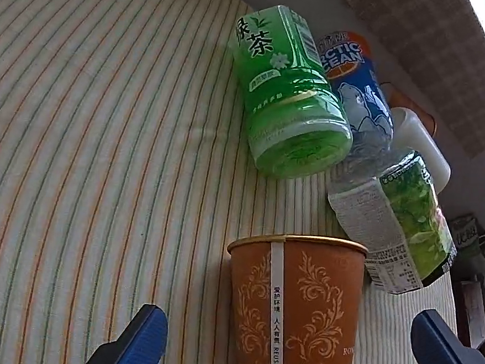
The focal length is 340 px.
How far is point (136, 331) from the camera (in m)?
0.091
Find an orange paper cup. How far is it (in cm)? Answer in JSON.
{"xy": [296, 334], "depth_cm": 13.4}
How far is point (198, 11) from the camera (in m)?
0.226
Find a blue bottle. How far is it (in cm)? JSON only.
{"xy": [354, 86], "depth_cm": 27.4}
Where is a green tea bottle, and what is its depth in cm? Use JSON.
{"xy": [288, 97], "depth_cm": 18.8}
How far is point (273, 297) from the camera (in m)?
0.138
